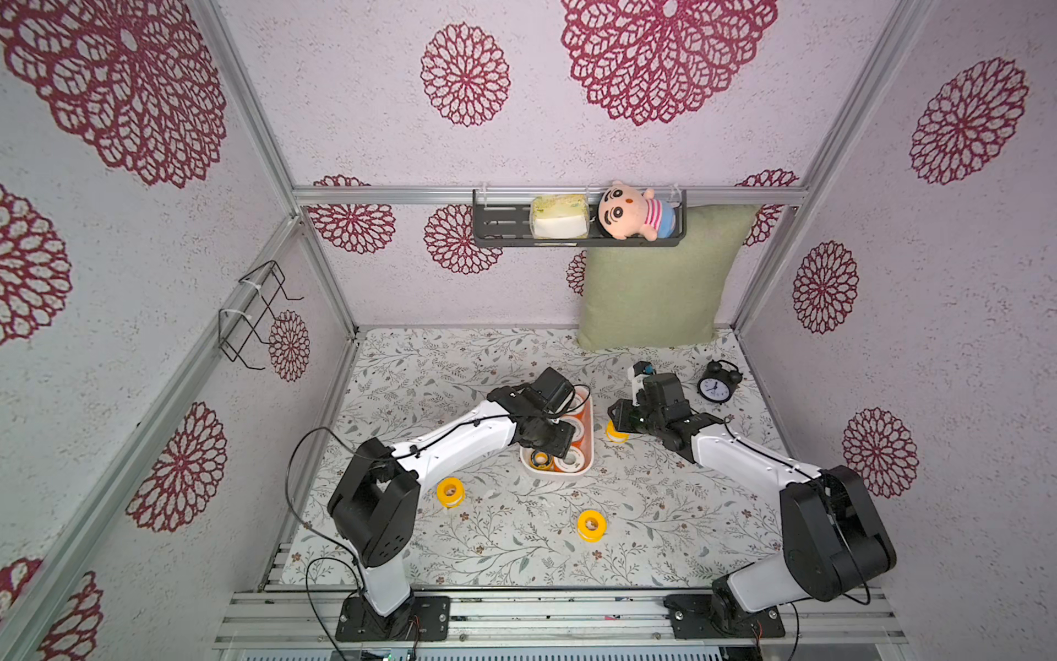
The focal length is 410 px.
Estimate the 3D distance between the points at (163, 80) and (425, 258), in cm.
57.3
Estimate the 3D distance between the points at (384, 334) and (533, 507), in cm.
68.9
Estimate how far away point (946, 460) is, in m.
0.67
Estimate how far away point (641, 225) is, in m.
0.89
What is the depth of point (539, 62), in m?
0.78
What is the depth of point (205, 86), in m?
0.71
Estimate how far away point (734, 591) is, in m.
0.65
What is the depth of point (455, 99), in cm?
82.1
